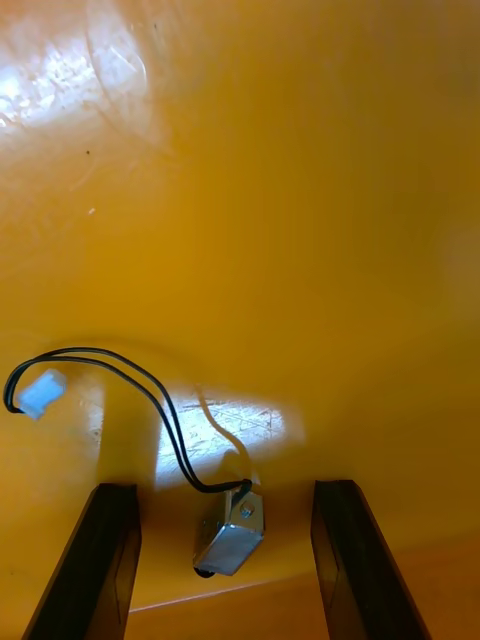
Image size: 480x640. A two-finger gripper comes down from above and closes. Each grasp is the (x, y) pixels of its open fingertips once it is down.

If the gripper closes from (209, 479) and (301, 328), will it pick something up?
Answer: No

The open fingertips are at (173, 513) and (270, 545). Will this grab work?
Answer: Yes

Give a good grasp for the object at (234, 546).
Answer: [[162, 510], [282, 546]]

